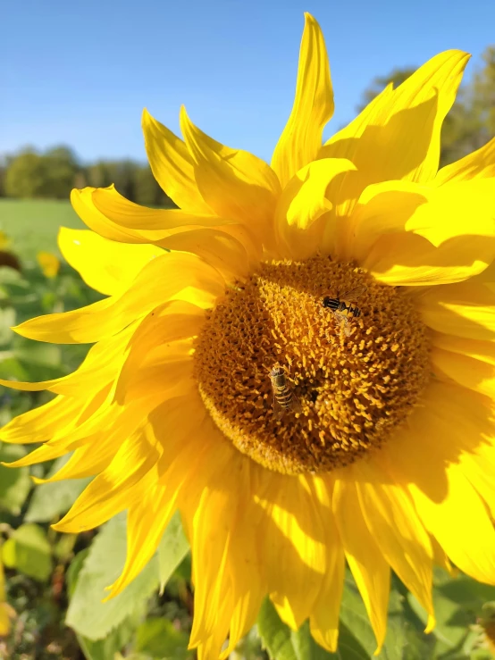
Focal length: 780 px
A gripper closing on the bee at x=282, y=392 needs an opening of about 0.5 centimeters.
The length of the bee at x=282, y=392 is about 1.4 centimeters.
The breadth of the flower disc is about 6.4 centimeters.
